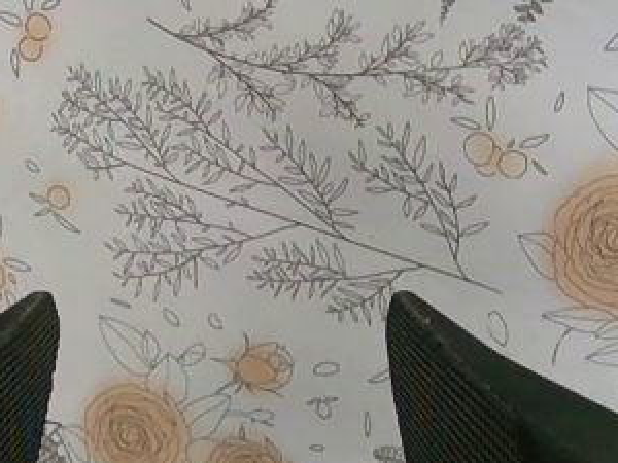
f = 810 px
sensor-to-spot at pixel (196,5) distance = 0.25 metres.
sensor-to-spot at pixel (277,404) distance = 0.27 metres.
sensor-to-spot at pixel (97,344) distance = 0.28 metres.
